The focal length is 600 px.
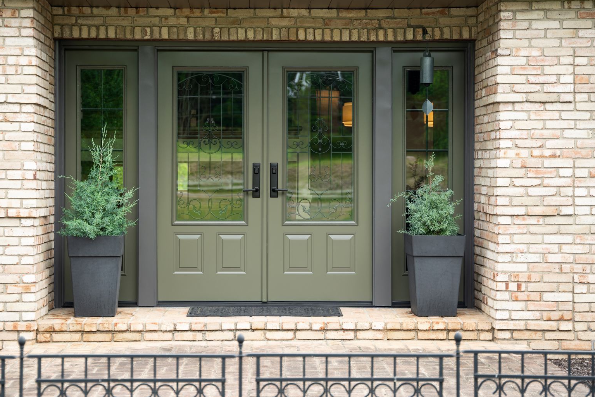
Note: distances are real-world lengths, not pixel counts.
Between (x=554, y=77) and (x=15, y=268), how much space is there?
4.69 m

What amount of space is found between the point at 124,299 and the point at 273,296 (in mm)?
1394

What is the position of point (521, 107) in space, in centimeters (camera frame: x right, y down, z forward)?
(185, -75, 503)

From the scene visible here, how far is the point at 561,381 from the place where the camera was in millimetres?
4282

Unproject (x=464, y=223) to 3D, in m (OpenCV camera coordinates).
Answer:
(1.57, 0.23, 5.72)

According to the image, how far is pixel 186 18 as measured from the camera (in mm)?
5387

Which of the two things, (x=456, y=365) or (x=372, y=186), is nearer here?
(x=456, y=365)

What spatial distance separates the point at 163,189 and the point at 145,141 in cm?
47

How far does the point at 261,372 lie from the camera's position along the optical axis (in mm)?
4329

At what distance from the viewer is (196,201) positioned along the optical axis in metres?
5.61

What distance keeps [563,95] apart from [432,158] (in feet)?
3.90

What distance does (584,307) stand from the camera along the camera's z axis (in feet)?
16.7

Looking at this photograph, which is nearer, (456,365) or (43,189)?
(456,365)

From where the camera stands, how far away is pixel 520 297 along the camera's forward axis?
5069mm

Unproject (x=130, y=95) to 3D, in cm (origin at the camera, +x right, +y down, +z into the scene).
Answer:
(-157, -97, 554)

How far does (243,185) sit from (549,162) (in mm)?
2650

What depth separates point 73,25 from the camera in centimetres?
532

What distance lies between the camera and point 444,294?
17.2 feet

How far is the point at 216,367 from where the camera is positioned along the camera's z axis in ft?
14.6

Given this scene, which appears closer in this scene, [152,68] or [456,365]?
[456,365]

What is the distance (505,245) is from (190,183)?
2819 millimetres
